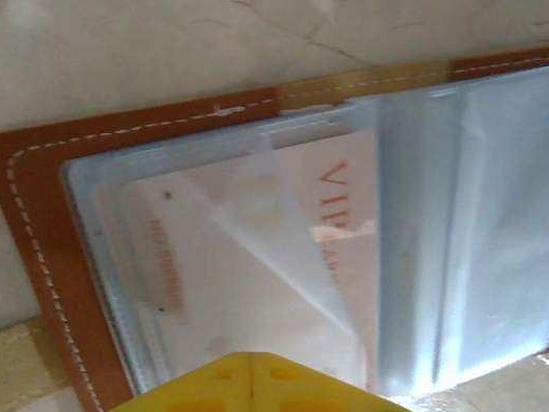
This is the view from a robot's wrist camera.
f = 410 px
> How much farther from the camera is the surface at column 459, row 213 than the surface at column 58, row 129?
0.031 meters.
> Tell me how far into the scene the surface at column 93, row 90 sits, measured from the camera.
0.077 meters.
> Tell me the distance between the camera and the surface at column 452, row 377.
0.128 meters.
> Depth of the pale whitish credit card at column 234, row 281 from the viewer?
0.091 meters.
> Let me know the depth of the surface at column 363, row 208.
0.095 meters.
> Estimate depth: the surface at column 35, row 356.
0.089 meters.
